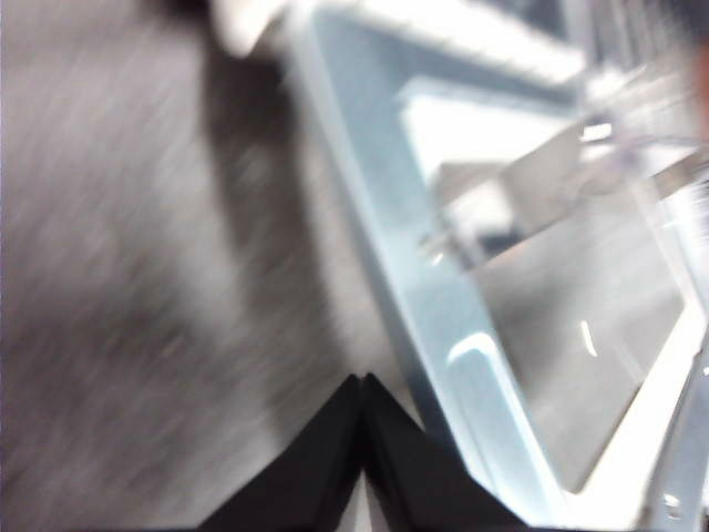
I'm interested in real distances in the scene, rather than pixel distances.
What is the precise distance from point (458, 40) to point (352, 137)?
10.3cm

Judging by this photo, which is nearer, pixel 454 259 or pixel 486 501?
pixel 486 501

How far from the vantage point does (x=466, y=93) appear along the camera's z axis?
20.7 centimetres

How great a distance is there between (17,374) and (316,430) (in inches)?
2.42

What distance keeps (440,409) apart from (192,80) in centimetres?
11.1

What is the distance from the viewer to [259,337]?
14.7 centimetres

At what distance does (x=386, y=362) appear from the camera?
187mm

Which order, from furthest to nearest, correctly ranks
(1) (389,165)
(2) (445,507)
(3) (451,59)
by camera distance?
(3) (451,59) → (1) (389,165) → (2) (445,507)

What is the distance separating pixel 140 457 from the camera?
116mm

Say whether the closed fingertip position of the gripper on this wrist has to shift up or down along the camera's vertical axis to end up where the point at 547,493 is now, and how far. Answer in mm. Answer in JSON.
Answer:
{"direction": "down", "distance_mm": 30}

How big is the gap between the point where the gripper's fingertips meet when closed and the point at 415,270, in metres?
0.031

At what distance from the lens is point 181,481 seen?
0.123 metres

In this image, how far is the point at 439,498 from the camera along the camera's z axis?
0.070 m

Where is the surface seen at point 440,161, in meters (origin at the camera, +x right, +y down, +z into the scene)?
(0.030, -0.040, 0.193)

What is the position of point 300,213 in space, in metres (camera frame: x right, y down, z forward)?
(-0.020, -0.018, 0.166)

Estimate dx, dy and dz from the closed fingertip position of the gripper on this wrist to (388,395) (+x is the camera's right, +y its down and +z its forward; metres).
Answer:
(0.004, -0.003, -0.017)

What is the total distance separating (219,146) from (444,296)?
0.077 meters

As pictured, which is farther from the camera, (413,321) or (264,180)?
(264,180)

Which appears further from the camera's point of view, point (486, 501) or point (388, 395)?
point (388, 395)

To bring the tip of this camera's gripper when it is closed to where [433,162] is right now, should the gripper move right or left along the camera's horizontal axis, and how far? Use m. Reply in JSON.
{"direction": "right", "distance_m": 0.026}

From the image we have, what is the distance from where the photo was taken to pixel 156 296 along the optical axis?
0.409 feet

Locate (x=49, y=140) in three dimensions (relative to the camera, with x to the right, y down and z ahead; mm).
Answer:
(-69, -28, 112)

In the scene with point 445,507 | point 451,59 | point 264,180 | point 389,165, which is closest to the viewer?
point 445,507

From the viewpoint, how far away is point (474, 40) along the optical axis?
211mm

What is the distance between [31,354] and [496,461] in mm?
106

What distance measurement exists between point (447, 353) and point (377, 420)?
35 millimetres

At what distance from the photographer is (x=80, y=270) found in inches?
4.43
